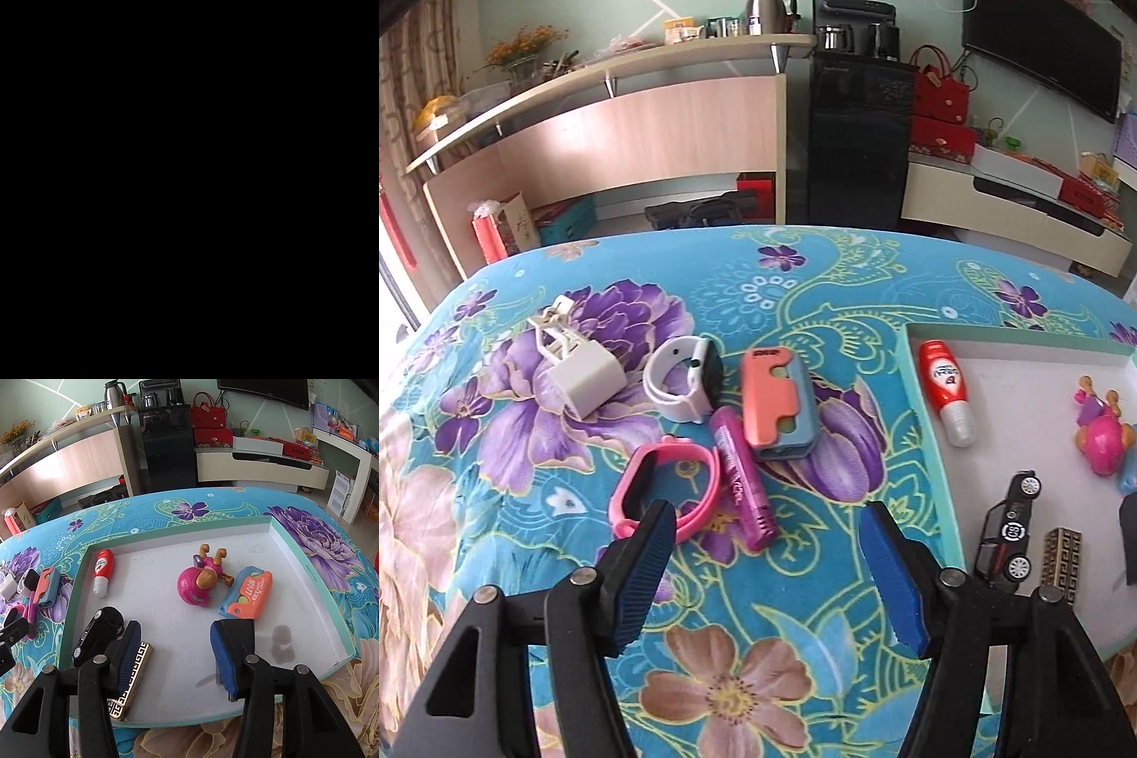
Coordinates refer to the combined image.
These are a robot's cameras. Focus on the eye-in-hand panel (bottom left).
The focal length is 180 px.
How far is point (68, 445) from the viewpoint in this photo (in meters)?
0.966

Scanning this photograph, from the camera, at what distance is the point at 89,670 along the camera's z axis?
0.196 feet

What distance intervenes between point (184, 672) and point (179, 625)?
50mm

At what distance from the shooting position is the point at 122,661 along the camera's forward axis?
0.238 feet

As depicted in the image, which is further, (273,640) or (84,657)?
(273,640)

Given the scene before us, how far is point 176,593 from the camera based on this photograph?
0.204 meters

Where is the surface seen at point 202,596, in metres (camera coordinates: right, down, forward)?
(0.012, 0.027, 0.170)

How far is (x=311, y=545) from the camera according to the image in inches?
9.73

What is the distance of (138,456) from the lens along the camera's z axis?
1.204 metres

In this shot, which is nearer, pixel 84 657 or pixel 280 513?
pixel 84 657

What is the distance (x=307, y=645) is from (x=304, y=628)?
21 millimetres

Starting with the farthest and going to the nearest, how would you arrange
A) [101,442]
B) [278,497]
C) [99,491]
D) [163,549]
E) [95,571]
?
[99,491], [101,442], [278,497], [163,549], [95,571]

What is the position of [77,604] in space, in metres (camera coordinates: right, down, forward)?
(-0.134, 0.042, 0.180)

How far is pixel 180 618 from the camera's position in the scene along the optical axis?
0.182 meters

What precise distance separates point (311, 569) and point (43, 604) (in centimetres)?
37.1

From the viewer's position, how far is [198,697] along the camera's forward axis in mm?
127

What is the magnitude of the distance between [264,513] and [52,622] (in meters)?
0.392
